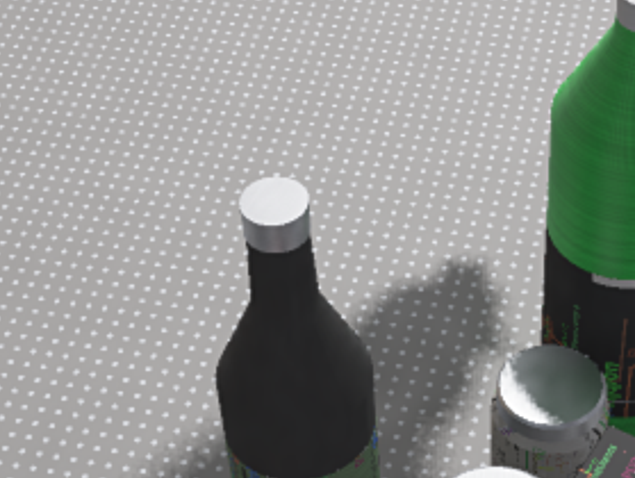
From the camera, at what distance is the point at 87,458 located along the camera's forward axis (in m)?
1.04

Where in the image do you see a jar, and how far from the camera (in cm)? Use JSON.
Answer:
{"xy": [547, 413], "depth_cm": 91.4}

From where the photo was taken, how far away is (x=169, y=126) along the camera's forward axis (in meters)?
1.25

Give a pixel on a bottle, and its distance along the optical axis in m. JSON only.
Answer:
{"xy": [633, 205], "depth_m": 0.870}

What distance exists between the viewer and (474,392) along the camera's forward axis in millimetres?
1061

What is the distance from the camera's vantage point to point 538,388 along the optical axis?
92.6cm

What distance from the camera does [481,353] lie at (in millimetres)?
1083

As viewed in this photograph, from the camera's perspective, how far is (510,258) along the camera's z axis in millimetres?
1139
